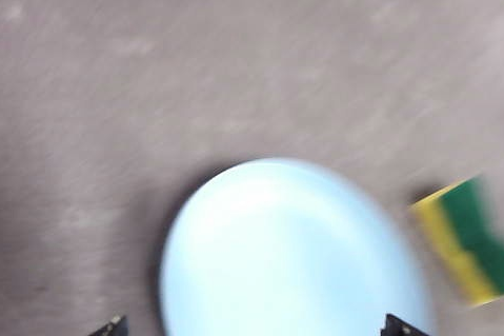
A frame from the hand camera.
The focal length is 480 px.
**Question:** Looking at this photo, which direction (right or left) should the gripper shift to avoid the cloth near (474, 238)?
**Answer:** left

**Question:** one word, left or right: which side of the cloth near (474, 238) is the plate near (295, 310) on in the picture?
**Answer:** left

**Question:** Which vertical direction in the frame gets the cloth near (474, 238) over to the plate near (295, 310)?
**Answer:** down

